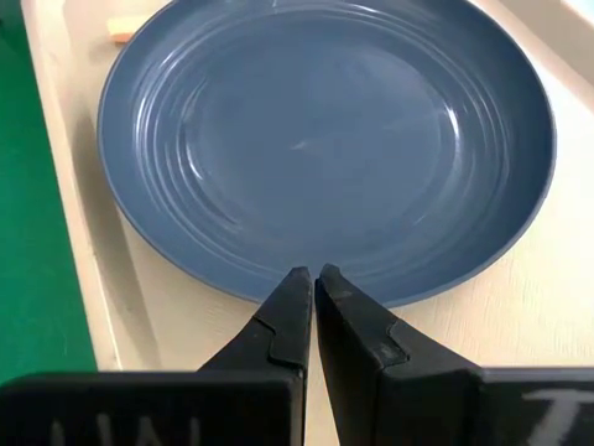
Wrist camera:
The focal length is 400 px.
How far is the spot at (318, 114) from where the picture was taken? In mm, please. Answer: Close to 251 mm.
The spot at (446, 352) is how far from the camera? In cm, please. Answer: It's roughly 6.4 cm from the lens.
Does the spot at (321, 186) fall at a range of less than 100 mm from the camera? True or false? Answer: false
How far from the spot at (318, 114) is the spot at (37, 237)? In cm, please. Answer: The distance is about 18.2 cm.
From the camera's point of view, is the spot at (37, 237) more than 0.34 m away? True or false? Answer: false
